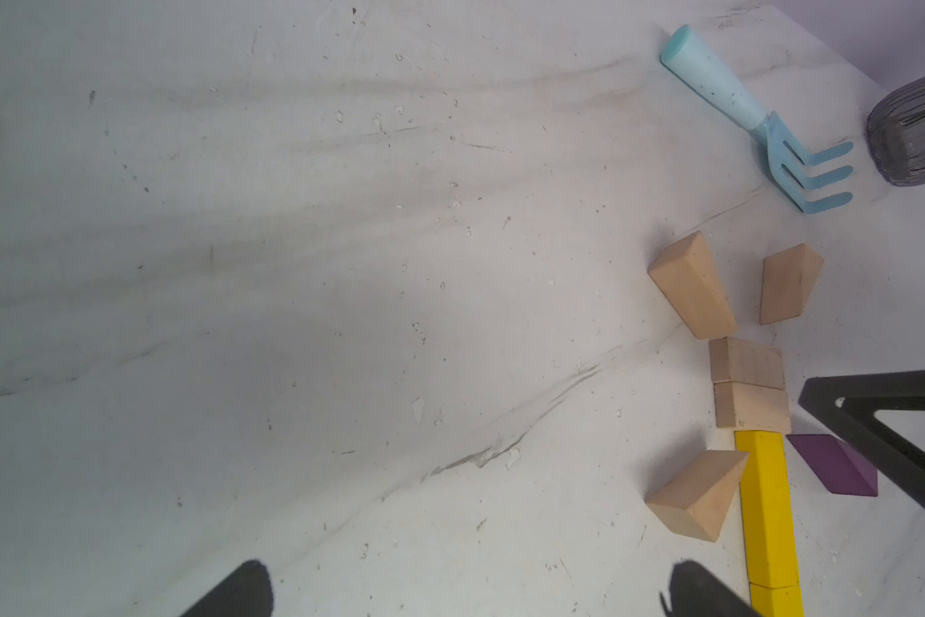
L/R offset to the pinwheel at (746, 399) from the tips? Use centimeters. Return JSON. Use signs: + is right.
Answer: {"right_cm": 18.5}
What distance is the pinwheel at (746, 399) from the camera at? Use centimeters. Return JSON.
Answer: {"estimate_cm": 27.6}
